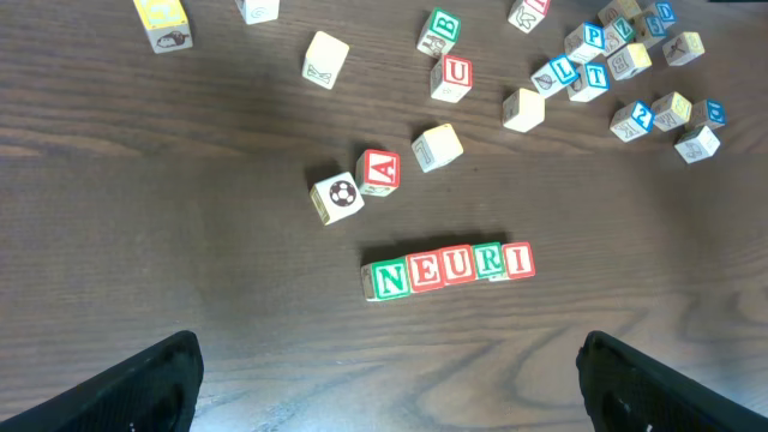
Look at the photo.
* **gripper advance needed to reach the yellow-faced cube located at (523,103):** 325 mm
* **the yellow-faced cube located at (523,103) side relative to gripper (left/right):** right
